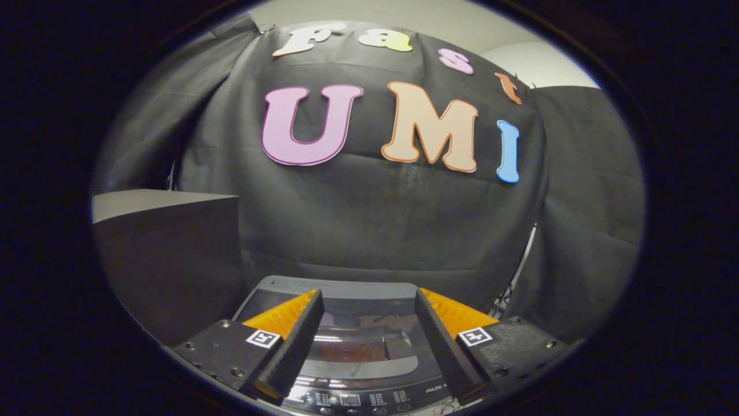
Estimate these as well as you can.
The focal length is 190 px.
[request] What's the distance to pixel column 446, row 272 from the camera position?
(A) 0.495 m (B) 1.567 m (C) 1.067 m (D) 0.726 m
[reply] (A)
[request] What's the distance to pixel column 321, row 216 from the camera position?
(A) 0.173 m (B) 0.640 m (C) 0.414 m (D) 0.268 m
[reply] (C)
[request] What's the distance to pixel column 380, row 123 from the camera position?
(A) 0.743 m (B) 0.385 m
[reply] (B)
[request] What's the distance to pixel column 361, row 260 from the camera position?
(A) 0.752 m (B) 0.448 m (C) 1.262 m (D) 2.119 m
[reply] (B)
[request] What's the distance to pixel column 343, row 114 from the camera position?
(A) 0.367 m (B) 0.706 m
[reply] (A)
[request] What's the distance to pixel column 253, row 170 from the camera position?
(A) 0.637 m (B) 0.362 m
[reply] (B)
[request] Give me the depth of pixel column 359, row 114.
(A) 0.265 m (B) 0.373 m
[reply] (B)
